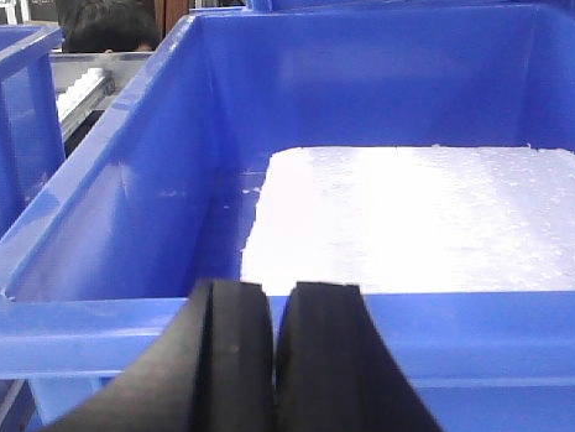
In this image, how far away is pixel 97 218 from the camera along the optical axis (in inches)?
10.44

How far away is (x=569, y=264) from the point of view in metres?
0.350

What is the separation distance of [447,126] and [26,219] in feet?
1.582

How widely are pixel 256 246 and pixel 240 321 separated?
0.273 m

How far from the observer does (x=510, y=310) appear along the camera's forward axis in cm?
17.0

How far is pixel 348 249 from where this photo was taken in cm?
36.7

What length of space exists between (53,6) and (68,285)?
1.843 meters

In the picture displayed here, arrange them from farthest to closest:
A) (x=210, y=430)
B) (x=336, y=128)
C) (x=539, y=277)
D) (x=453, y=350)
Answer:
(x=336, y=128)
(x=539, y=277)
(x=453, y=350)
(x=210, y=430)

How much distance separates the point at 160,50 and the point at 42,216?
0.278 metres

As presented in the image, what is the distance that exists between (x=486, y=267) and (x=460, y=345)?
0.198 m

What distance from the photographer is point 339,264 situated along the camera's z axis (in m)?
0.352

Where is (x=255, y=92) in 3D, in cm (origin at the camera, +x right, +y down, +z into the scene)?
(-3.2, -12.5, 60.7)

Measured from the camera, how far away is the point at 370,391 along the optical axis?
0.086 meters

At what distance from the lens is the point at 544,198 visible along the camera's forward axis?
0.423 metres

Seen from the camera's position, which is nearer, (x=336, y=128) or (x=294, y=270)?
(x=294, y=270)

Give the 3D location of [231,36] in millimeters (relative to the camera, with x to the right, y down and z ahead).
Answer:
(-54, -175, 584)

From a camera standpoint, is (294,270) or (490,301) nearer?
(490,301)

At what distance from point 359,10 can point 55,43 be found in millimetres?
287

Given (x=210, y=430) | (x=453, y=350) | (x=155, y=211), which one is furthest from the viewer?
(x=155, y=211)

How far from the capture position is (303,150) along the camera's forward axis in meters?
0.514

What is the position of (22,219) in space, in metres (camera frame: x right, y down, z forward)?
(-0.099, 0.001, 0.226)

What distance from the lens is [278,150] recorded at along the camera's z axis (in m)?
0.633
